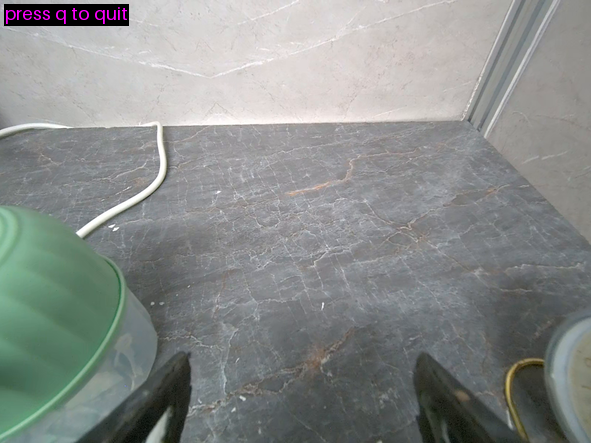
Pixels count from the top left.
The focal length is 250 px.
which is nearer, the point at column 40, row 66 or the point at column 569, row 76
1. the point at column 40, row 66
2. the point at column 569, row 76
2.
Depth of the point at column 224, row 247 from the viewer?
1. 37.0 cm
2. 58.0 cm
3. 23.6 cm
3.
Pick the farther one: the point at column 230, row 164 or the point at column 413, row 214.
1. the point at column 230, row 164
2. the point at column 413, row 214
1.
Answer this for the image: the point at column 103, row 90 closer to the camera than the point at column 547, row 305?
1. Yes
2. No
2.
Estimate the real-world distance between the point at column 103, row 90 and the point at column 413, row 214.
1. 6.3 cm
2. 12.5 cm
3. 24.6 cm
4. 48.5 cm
4.
